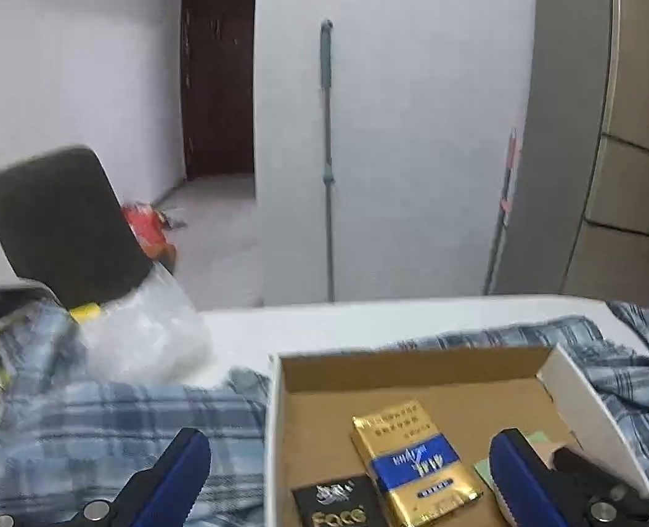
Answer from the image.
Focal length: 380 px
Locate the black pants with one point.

not in frame

Taking the spot at pixel 620,520 as the reference, how far behind it is the spot at pixel 385,330 in depth, in inches?

about 12.9 in

What's the distance from my viewpoint to the dark chair, in inches?

about 27.2 in

